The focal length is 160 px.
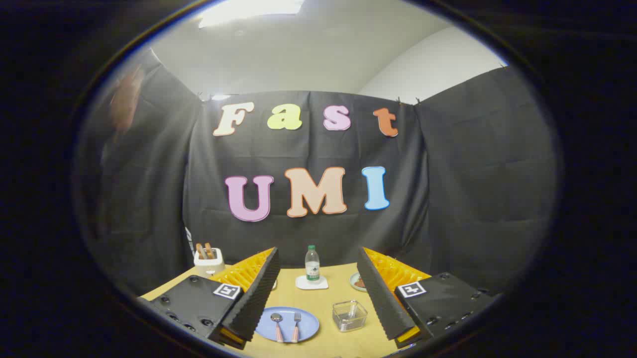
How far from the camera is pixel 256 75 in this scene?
5.060 ft

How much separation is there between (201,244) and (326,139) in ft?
3.707

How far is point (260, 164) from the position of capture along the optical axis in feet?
2.951

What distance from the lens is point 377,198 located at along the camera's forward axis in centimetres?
94.6

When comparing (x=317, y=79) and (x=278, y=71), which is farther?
(x=317, y=79)

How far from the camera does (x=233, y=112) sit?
3.016 ft

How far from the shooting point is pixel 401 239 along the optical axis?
909 mm

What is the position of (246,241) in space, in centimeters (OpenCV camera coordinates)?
(-44.1, 37.7, 83.7)

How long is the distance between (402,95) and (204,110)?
1.722 meters

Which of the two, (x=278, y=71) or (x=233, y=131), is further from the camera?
(x=278, y=71)

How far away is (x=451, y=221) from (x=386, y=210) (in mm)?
429

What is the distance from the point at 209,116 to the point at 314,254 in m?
1.231

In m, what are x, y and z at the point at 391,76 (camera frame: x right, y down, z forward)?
(0.771, -1.379, 1.281)

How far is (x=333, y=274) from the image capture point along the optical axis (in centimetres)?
66.7

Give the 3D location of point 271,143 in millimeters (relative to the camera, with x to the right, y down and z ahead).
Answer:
(-299, -288, 923)

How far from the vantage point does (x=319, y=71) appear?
159.4cm

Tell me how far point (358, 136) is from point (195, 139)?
3.703 ft

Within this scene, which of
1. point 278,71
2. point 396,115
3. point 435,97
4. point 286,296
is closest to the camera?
point 286,296

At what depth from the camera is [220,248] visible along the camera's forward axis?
803 mm

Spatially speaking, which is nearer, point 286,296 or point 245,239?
point 286,296

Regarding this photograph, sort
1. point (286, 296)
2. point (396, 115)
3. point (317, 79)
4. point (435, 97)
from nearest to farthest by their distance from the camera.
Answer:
1. point (286, 296)
2. point (435, 97)
3. point (396, 115)
4. point (317, 79)

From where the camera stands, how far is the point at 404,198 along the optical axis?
918mm

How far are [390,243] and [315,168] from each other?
70.9 centimetres
